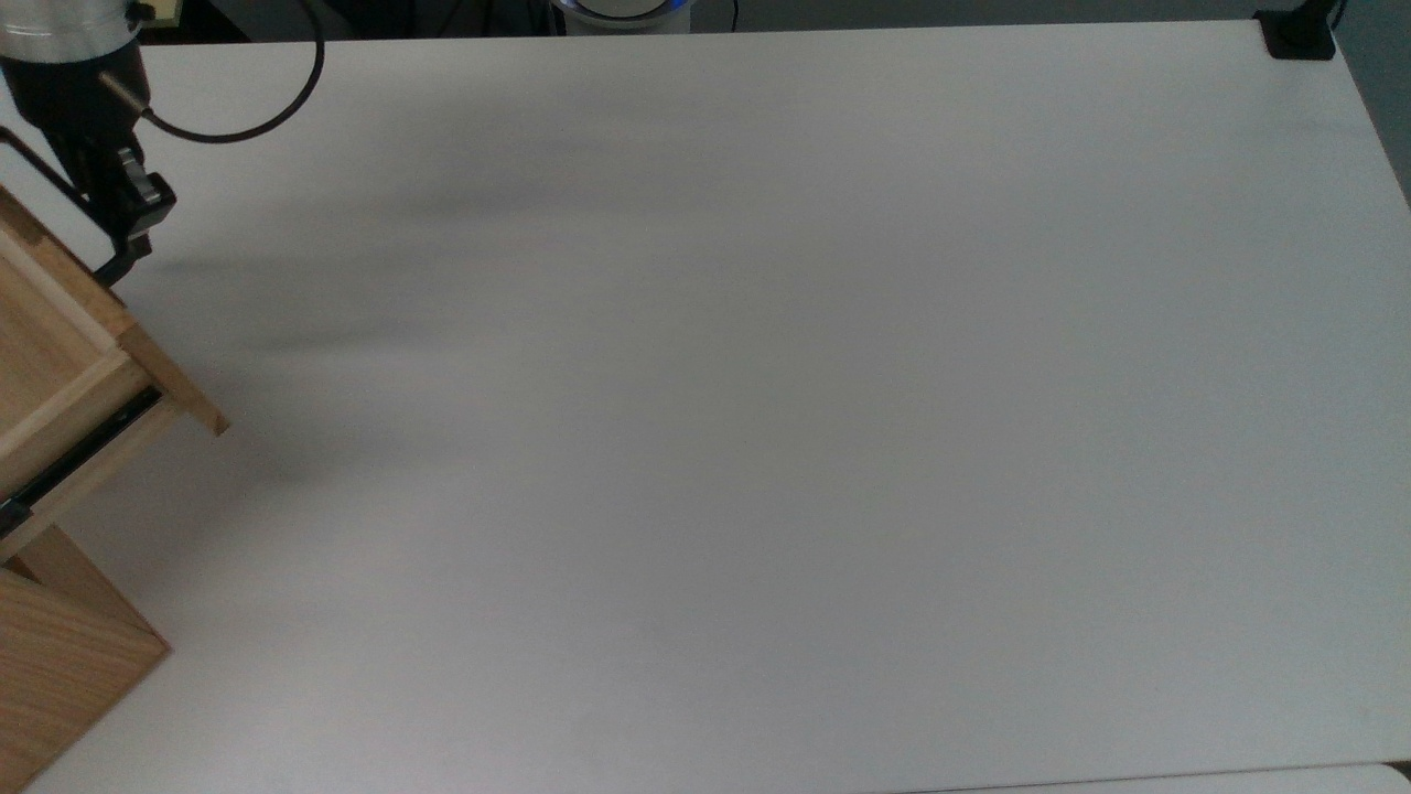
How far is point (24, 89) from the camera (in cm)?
56.3
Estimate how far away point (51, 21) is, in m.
0.526
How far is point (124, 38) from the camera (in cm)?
56.3
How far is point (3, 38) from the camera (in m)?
0.530
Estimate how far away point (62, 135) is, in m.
0.584
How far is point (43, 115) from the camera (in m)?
0.573
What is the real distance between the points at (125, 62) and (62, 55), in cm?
4.1
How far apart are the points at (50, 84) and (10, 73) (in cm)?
2.2
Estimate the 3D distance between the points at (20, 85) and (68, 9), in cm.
6.7
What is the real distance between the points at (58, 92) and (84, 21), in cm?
5.2
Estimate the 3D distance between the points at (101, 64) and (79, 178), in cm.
10.8
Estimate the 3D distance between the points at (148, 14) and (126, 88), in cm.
4.9
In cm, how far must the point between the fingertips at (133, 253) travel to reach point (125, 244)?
2.2
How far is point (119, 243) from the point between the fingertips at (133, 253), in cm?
2.5
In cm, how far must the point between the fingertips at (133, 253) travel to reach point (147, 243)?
2.5
